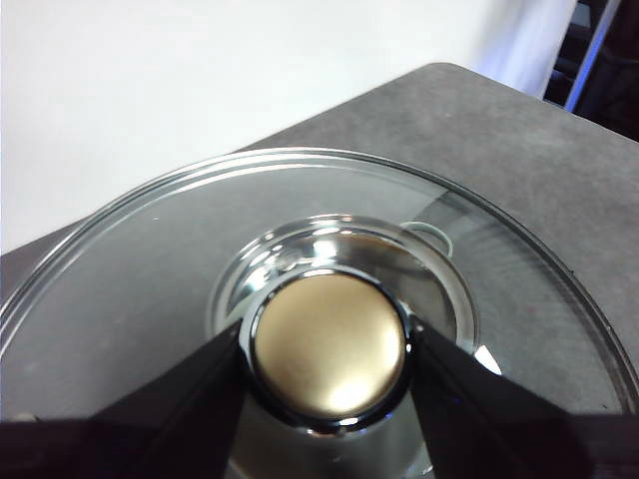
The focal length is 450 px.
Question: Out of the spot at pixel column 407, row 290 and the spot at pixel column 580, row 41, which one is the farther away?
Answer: The more distant is the spot at pixel column 580, row 41.

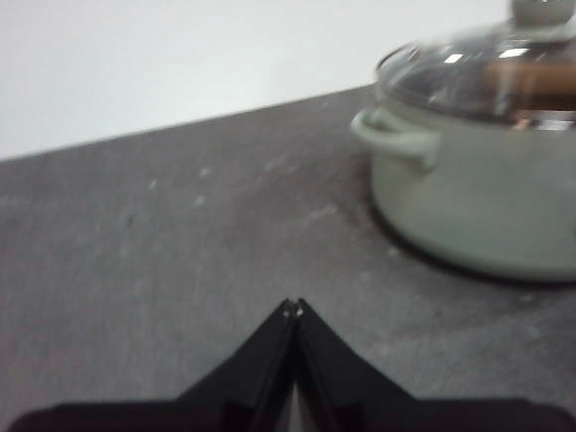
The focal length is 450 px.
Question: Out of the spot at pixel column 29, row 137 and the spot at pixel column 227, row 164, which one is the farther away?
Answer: The more distant is the spot at pixel column 29, row 137.

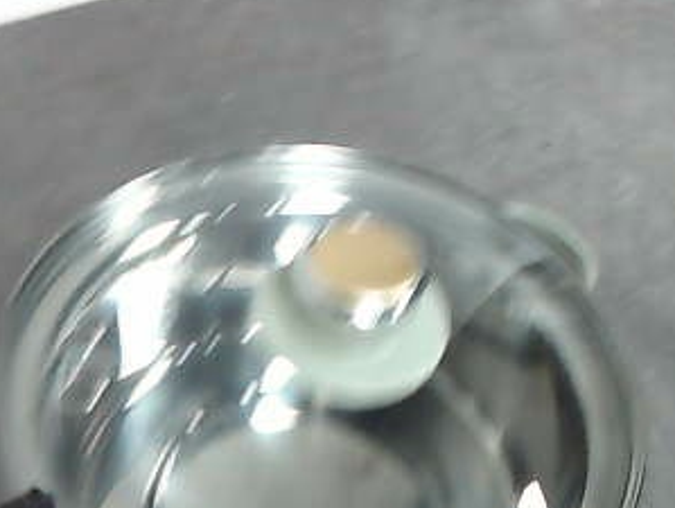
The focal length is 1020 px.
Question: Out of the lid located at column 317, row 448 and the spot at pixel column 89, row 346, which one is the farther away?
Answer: The more distant is the lid located at column 317, row 448.

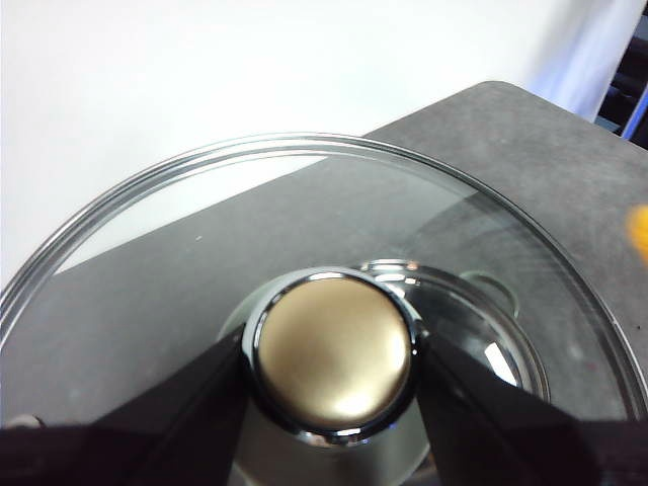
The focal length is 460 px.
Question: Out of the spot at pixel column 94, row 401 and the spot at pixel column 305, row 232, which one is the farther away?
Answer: The more distant is the spot at pixel column 305, row 232.

